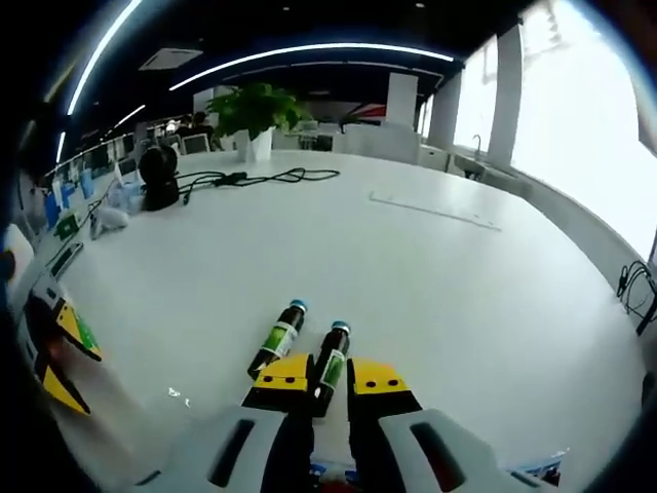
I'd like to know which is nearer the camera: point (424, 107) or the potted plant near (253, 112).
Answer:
The potted plant near (253, 112)
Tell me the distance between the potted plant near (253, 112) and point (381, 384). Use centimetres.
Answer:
76.5 cm
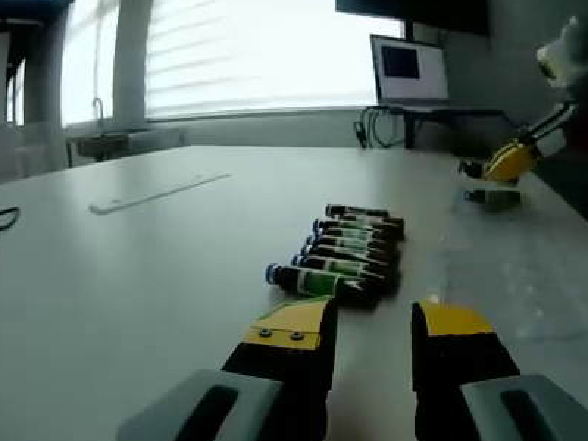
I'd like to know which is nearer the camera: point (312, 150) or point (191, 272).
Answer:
Point (191, 272)
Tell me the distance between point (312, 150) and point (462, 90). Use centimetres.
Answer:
68.1 cm
